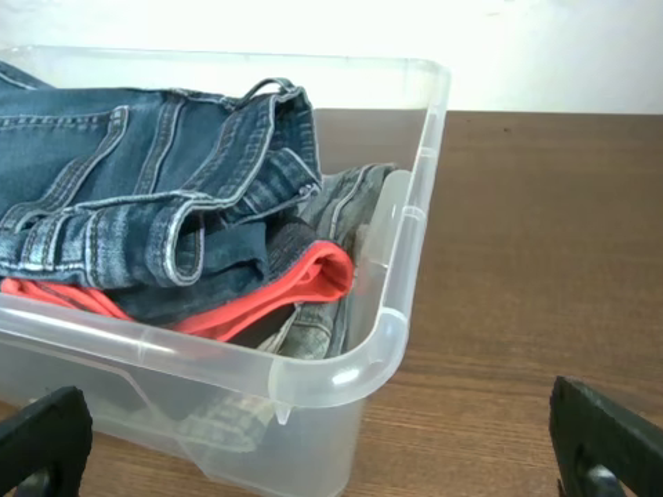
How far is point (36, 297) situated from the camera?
17.7cm

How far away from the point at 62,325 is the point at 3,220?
0.371 ft

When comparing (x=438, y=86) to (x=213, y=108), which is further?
(x=213, y=108)

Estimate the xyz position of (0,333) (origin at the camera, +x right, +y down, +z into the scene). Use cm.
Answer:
(-12.9, 3.3, 16.5)

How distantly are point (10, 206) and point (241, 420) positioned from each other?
0.17 metres

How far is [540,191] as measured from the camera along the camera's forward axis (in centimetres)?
43.9

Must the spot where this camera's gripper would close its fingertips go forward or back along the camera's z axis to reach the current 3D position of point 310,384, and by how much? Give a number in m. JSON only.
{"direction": "forward", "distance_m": 0.028}

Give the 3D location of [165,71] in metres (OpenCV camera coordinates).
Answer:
(-0.140, -0.149, 0.365)

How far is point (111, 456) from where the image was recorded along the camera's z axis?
0.24 metres

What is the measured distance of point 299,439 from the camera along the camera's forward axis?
0.18m

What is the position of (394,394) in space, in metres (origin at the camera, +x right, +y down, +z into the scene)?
(0.037, 0.087, 0.272)

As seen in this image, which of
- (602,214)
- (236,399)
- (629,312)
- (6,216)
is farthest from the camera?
(602,214)

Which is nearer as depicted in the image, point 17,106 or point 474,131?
point 17,106

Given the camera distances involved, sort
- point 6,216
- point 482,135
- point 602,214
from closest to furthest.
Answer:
point 6,216
point 602,214
point 482,135

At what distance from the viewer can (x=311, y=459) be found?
19.8 cm

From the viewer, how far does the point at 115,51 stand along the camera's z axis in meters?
0.37

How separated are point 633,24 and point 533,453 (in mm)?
497

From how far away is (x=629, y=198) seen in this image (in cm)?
42.8

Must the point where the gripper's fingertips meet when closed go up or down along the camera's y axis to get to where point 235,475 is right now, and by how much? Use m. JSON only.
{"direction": "down", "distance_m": 0.082}

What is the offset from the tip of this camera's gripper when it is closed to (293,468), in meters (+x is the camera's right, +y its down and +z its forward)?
(-0.011, 0.067, 0.111)

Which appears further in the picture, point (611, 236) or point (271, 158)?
point (611, 236)

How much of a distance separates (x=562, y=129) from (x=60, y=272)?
552 mm

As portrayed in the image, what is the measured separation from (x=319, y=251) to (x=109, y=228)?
101 mm

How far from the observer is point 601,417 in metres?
0.08

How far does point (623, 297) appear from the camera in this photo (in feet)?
1.09

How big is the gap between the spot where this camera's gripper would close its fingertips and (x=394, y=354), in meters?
0.04

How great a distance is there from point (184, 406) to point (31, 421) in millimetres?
112
